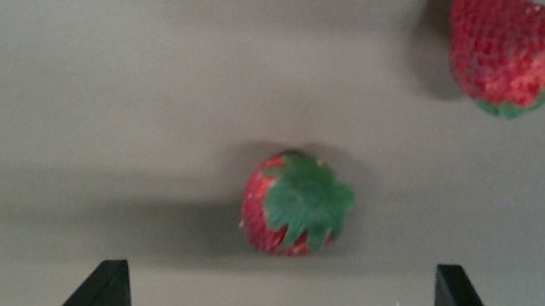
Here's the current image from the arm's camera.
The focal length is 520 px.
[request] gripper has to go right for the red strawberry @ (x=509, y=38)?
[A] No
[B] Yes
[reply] B
